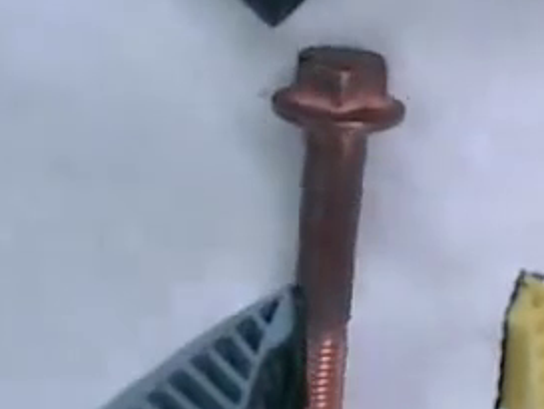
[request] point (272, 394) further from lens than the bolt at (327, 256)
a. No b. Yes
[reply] a
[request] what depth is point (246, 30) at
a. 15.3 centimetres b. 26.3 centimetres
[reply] a
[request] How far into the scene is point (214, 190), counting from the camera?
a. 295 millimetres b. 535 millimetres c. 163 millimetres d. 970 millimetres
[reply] c
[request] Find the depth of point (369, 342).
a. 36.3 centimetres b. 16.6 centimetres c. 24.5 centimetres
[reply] b
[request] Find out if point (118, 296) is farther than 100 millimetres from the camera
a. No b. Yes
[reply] b
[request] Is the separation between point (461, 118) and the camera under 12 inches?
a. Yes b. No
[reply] a
